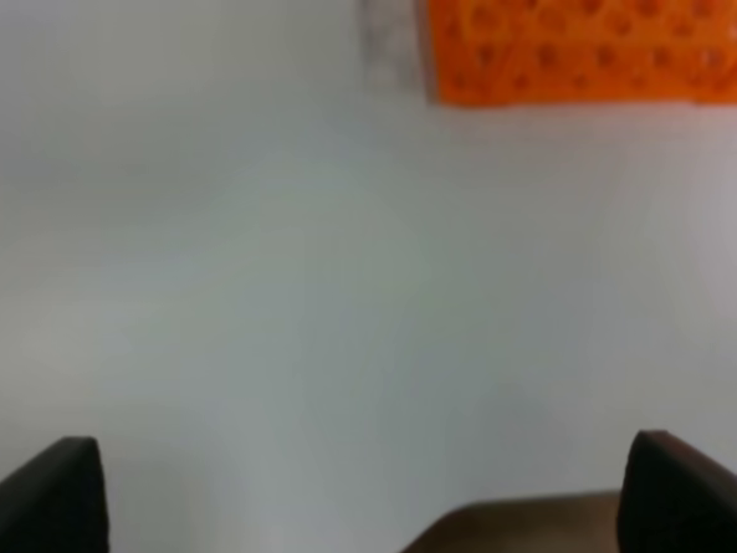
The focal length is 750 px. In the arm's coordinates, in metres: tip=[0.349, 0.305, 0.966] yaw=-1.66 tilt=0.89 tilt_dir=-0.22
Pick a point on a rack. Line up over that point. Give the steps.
Rack: pixel (576, 51)
Spot straight below the gripper: below the picture
Error right in the picture ~ 0.150 m
Error up in the picture ~ 0.276 m
Picture right, in the arm's axes = (cos(yaw), sin(yaw)) = (cos(-1.66), sin(-1.66)) = (-0.089, -0.996)
Picture up, in the arm's axes = (-sin(yaw), cos(yaw)) = (0.996, -0.089)
Move = error right * picture right + error up * picture up = 0.150 * (-0.089, -0.996) + 0.276 * (0.996, -0.089) = (0.262, -0.174) m
Target = tip + move = (0.349, 0.305) + (0.262, -0.174) = (0.611, 0.131) m
Distance to move = sqrt(0.262**2 + (-0.174)**2) = 0.315 m
Lined up to begin with (within 0.02 m)? 0.315 >= 0.02, so no
